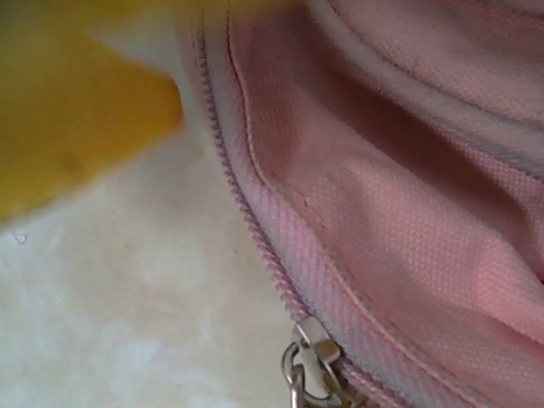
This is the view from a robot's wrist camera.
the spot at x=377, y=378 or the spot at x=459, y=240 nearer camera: the spot at x=377, y=378
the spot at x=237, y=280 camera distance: 15.2 cm
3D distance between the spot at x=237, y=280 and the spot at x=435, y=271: 6.6 cm
